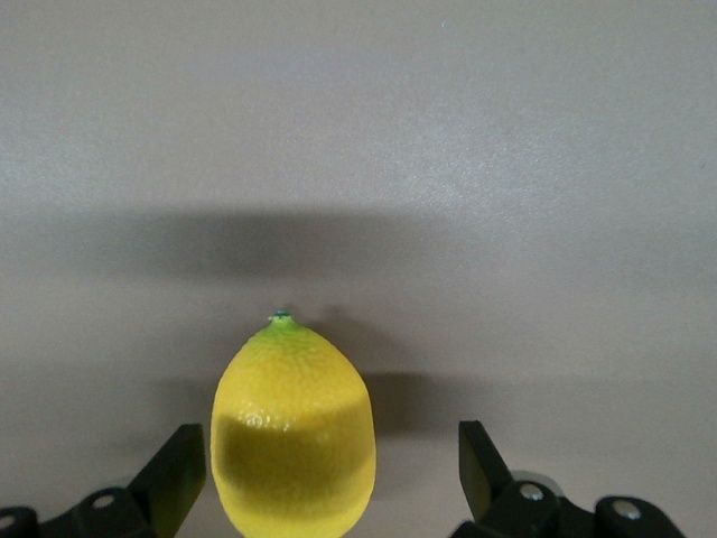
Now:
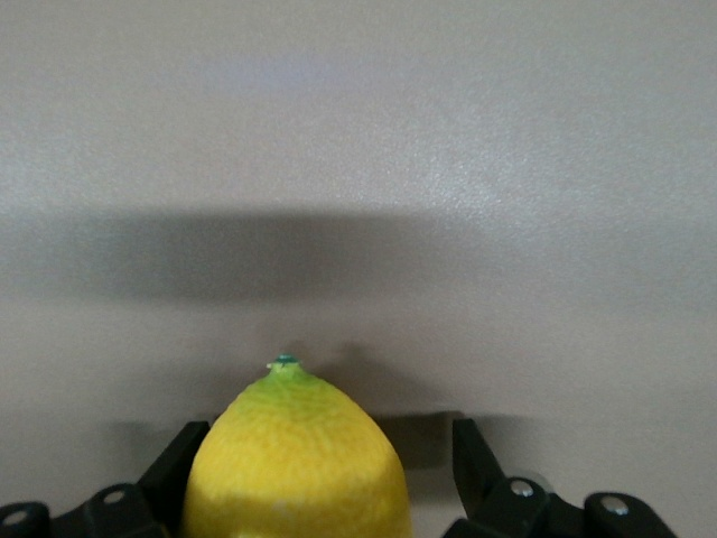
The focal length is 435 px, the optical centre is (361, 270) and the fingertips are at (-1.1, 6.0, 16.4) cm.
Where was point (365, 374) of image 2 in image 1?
[349, 332]
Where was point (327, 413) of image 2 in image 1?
[308, 349]
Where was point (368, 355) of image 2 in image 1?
[351, 316]
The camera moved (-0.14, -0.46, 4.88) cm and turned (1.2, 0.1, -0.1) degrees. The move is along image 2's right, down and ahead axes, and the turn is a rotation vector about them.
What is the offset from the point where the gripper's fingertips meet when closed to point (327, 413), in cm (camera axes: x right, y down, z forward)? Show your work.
In image 1: (308, 349)
Lens distortion: small
Without the rotation = (308, 349) rotated by (-1.2, -0.1, 0.1) degrees = (307, 358)
Parallax in y = 358 - 413 = -55 px
Pixels from centre = 358 - 270 = 88 px
Depth = (focal length * move down - pixels from centre * move ahead) / parallax = (435 * (-0.46) - 88 * 4.88) / (-55) = (-200.1 - 429.44) / (-55) = -629.54 / (-55) = 11.4 cm
Right of the camera = (x - centre x) * depth / focal length = (327 - 361) * 11.4 / 435 = -0.9 cm
Down from the camera = (y - centre y) * depth / focal length = (413 - 270) * 11.4 / 435 = 3.7 cm
Offset = (right, down, depth) - fingertips = (-0.9, 3.7, 11.4) - (-1.1, 6.0, 16.4) = (0.2, -2.3, -5.0) cm
If I closed now, would that point be between the fingertips? no
